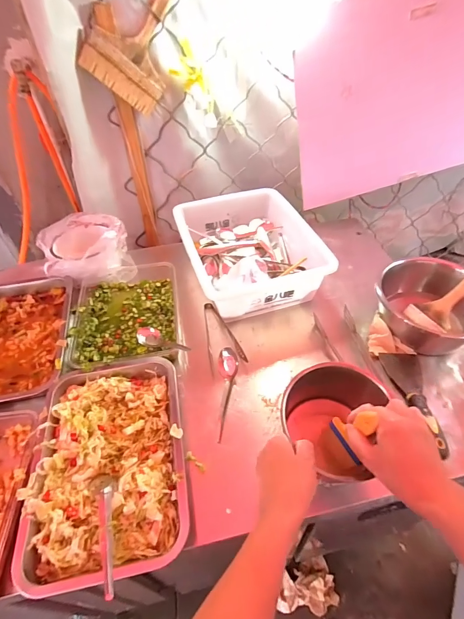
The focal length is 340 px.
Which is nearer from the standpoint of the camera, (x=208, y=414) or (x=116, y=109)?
(x=208, y=414)

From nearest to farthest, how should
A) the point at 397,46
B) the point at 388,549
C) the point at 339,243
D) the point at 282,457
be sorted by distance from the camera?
the point at 282,457, the point at 397,46, the point at 339,243, the point at 388,549

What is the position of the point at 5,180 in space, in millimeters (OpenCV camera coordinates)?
(-985, -559, 1518)

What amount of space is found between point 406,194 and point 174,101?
2.362 ft

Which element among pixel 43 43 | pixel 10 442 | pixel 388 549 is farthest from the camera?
pixel 388 549

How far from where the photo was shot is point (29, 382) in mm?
617

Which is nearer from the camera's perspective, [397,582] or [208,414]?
[208,414]

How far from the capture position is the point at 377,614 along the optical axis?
39.54 inches

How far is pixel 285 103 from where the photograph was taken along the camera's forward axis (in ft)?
2.80

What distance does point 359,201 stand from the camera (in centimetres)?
104.7

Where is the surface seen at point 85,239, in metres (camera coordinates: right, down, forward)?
(-0.371, -0.176, 0.879)

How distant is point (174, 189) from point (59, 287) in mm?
407

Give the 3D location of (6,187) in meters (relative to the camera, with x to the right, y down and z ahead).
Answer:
(-0.998, -0.539, 1.542)

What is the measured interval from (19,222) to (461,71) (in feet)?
5.86

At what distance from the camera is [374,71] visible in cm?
78.1

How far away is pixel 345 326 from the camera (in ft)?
2.32

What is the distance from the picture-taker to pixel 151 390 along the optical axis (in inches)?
23.91

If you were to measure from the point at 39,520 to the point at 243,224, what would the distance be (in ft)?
2.44

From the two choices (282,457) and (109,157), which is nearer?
(282,457)

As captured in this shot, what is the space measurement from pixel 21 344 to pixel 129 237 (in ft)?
1.54

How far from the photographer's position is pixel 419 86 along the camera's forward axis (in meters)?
0.83

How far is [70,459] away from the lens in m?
0.52

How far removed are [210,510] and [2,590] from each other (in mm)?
277
